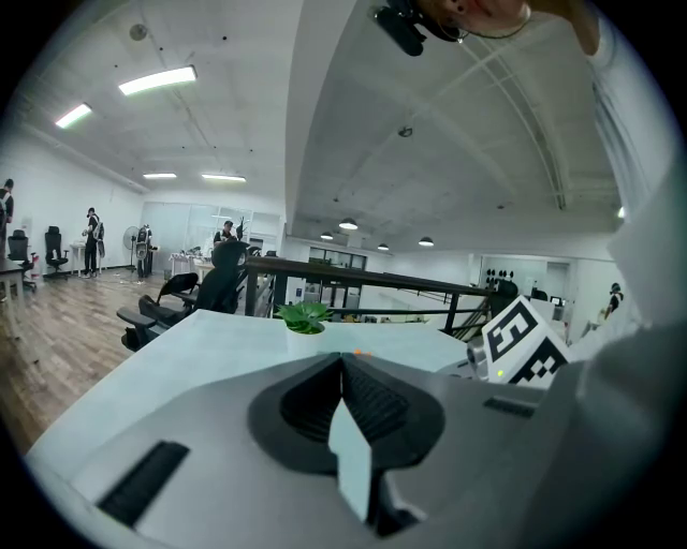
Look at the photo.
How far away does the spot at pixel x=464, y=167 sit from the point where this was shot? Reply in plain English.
Looks like 2.56 meters.
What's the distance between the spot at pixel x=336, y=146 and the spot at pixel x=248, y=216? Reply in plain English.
~3.25 meters
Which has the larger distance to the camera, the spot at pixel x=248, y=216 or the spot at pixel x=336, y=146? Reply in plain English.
That's the spot at pixel x=248, y=216.
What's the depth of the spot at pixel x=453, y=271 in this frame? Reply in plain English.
It's roughly 5.08 meters from the lens.
